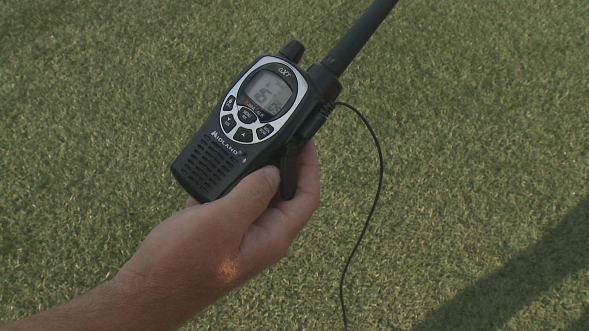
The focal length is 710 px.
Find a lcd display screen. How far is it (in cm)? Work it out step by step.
Location: (268, 92)
Edges: (252, 79), (285, 104)
Apparent span = sqrt((285 - 252)**2 + (104 - 79)**2) = 41 px
Actual span ~ 2.7 cm
Distance from the camera = focal length * actual span / apparent span = 710 * 2.7 / 41 = 46.8 cm
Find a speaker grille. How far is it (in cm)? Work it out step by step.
Location: (207, 164)
Edges: (195, 184), (220, 146)
Apparent span = sqrt((220 - 195)**2 + (184 - 146)**2) = 45 px
Actual span ~ 2.9 cm
Distance from the camera = focal length * actual span / apparent span = 710 * 2.9 / 45 = 45.8 cm
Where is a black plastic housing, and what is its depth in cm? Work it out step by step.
Location: (239, 158)
Edges: (180, 184), (340, 89)
Apparent span = sqrt((340 - 180)**2 + (184 - 89)**2) = 186 px
Actual span ~ 11.9 cm
Distance from the camera = focal length * actual span / apparent span = 710 * 11.9 / 186 = 45.4 cm
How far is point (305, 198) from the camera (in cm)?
46.6
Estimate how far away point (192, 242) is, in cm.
41.5
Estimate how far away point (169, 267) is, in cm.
41.9
